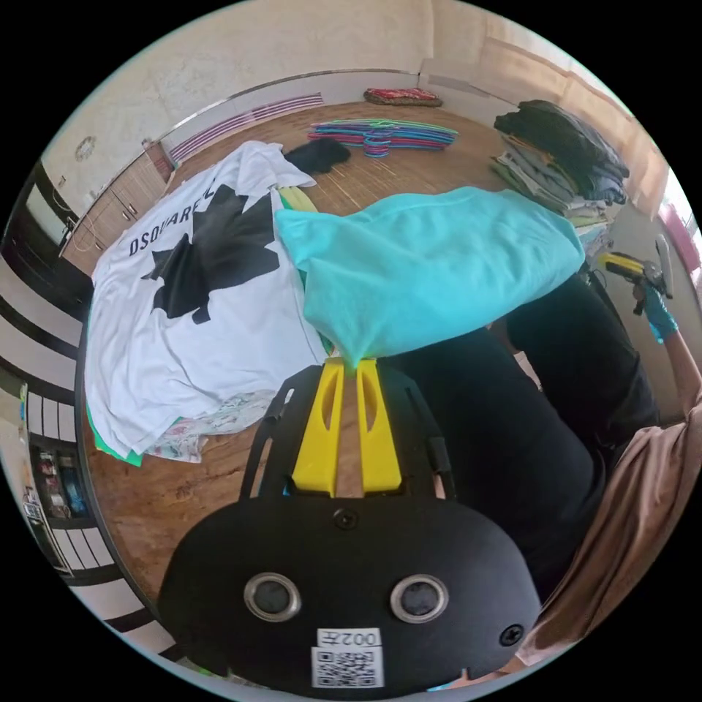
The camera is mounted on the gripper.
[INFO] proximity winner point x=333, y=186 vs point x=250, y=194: point x=250, y=194
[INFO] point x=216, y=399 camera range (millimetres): 274
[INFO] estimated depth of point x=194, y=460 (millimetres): 498
